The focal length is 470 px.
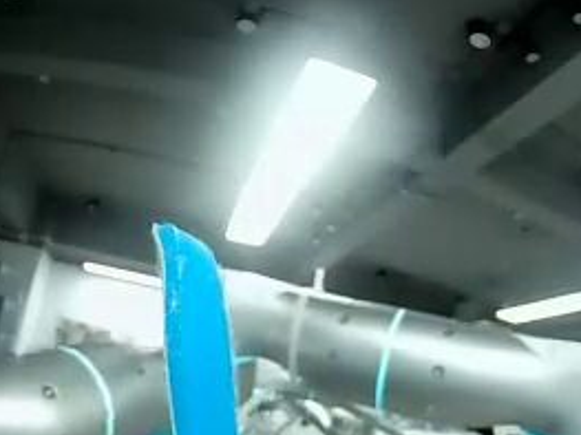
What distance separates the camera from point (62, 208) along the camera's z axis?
4.147 metres

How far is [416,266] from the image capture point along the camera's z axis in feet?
13.342

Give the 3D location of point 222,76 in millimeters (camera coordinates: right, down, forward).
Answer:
(-353, -806, 2536)

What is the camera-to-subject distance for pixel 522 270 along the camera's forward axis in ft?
11.951

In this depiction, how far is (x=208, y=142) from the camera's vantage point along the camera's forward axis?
3127 mm

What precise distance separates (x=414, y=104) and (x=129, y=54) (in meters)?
1.588

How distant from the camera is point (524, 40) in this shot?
6.152ft

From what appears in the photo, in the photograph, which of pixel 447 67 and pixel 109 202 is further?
pixel 109 202

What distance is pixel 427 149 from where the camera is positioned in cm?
267.7

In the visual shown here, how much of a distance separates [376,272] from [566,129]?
8.099ft

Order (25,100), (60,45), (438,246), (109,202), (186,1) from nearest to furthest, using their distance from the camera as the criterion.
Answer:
1. (186,1)
2. (60,45)
3. (25,100)
4. (438,246)
5. (109,202)

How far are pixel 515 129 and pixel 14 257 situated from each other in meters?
4.208

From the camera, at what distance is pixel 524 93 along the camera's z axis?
1.852m

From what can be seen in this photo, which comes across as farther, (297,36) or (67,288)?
(67,288)

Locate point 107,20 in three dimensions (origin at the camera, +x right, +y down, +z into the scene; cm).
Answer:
(-95.0, -115.6, 232.4)

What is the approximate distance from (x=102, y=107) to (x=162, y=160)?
64.0 cm

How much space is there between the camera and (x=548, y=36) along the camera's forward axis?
169.3 centimetres

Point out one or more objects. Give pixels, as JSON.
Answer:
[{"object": "insole", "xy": [195, 380]}]
